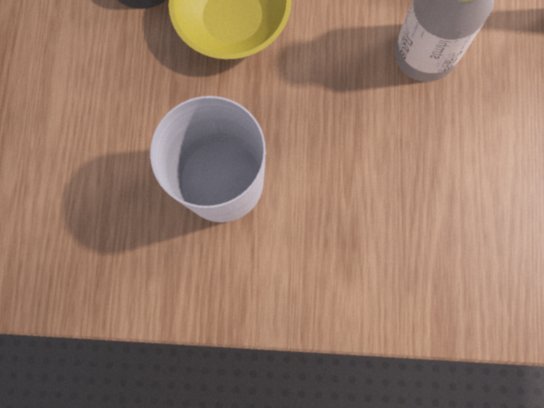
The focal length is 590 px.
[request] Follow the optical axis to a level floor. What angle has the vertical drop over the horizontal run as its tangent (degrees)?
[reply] 79 deg
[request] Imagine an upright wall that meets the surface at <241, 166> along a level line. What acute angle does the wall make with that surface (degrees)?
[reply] 90 deg
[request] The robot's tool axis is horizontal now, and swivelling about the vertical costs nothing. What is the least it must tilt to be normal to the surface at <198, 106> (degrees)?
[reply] 3 deg
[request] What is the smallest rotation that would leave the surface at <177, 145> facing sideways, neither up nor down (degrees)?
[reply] 3 deg
